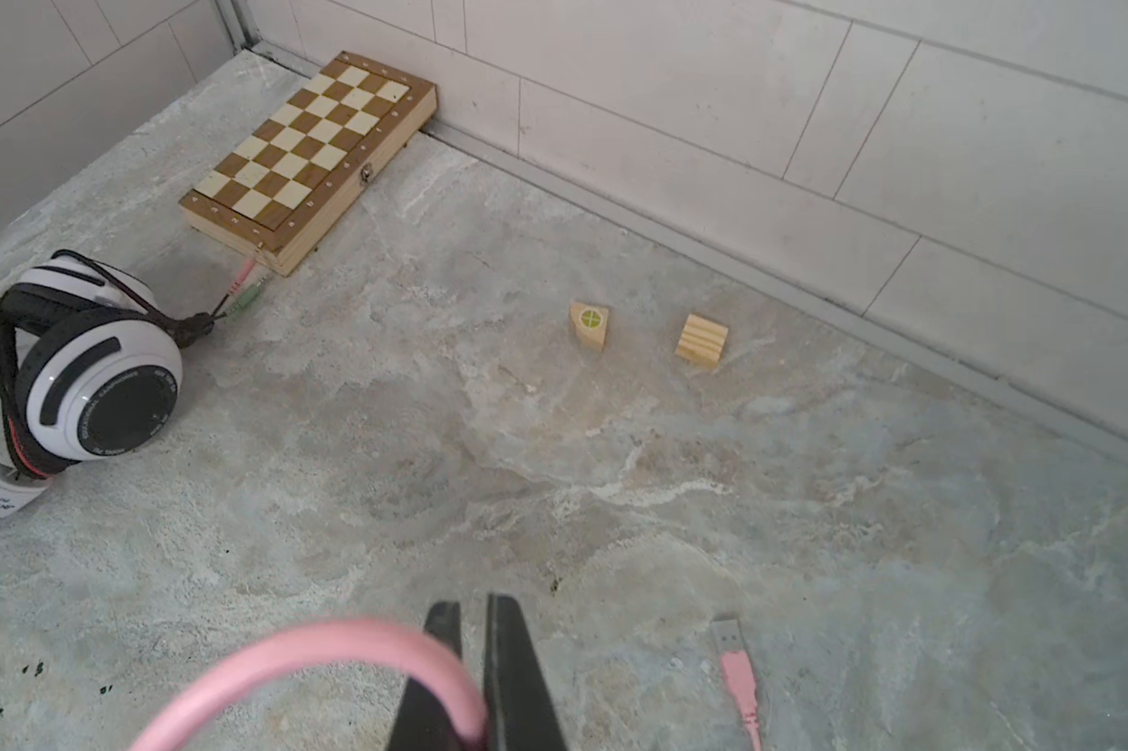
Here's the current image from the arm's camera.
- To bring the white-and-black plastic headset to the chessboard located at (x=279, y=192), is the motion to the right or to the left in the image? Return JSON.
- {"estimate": "right"}
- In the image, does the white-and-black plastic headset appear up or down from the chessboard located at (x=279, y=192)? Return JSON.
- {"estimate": "down"}
